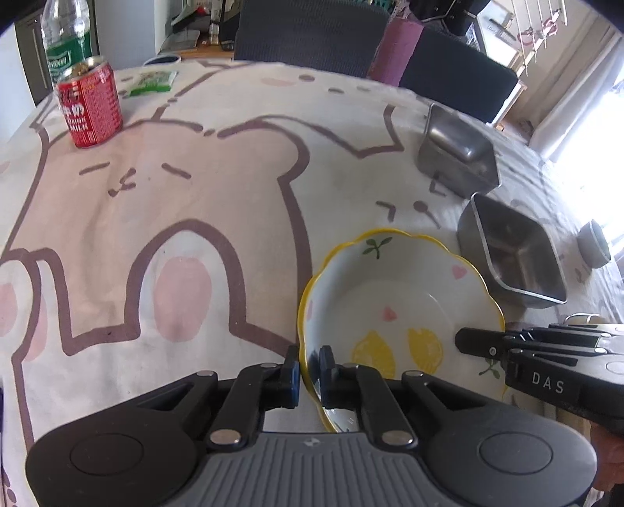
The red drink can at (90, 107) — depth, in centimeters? about 18.5 centimeters
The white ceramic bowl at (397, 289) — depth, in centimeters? about 19.5 centimeters
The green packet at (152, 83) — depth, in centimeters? about 28.7 centimeters
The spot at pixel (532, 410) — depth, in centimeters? about 20.7 centimeters
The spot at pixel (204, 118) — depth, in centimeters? about 27.0 centimeters
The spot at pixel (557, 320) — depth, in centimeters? about 26.6 centimeters
